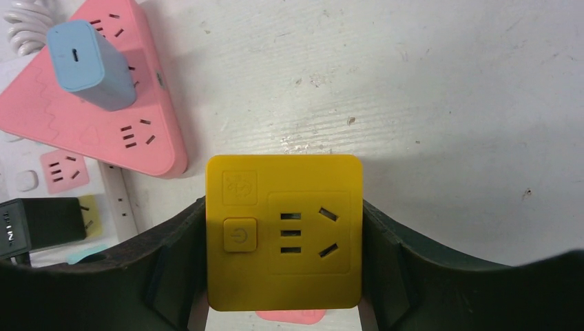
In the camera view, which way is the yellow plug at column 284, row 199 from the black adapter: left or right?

Right.

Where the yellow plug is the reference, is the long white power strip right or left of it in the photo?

Left.

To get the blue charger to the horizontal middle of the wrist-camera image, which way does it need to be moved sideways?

Right.

